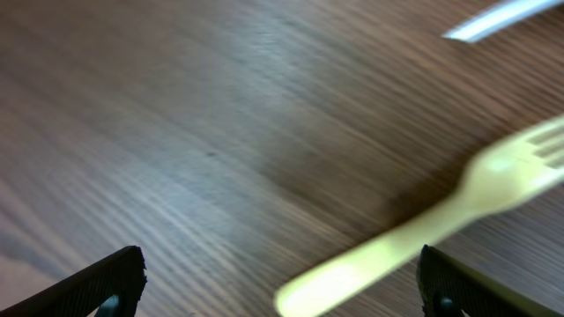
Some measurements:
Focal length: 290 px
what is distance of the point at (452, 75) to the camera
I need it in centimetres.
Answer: 12.5 centimetres
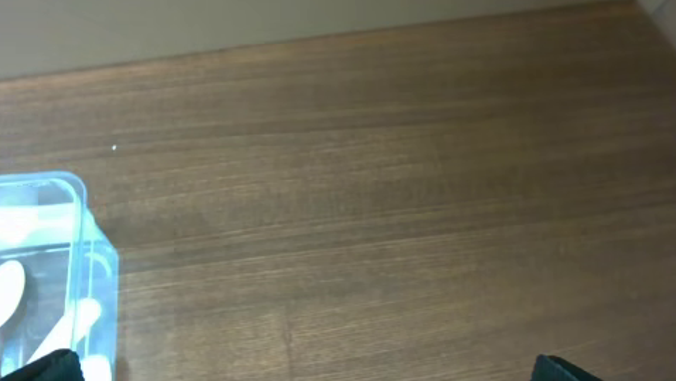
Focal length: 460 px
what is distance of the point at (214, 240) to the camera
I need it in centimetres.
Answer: 38.2 centimetres
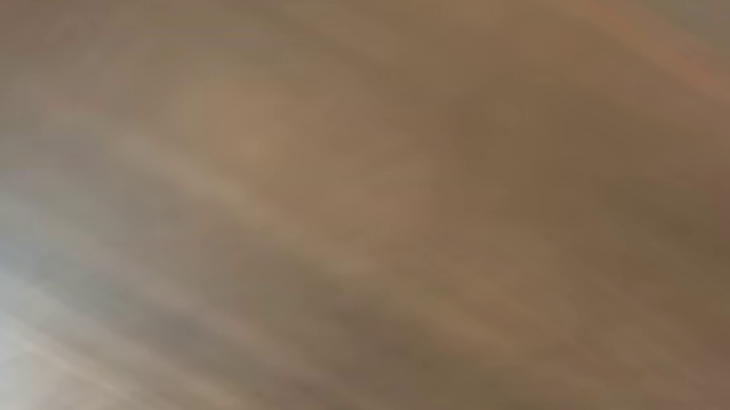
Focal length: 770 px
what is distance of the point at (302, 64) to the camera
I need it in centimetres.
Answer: 31.5 centimetres
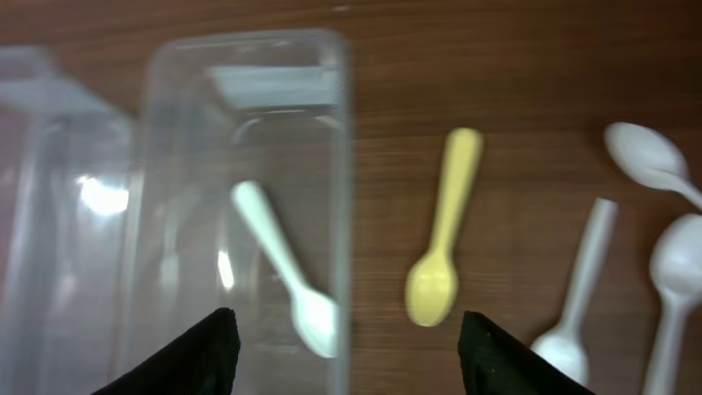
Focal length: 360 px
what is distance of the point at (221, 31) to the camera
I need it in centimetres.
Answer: 34.3 centimetres
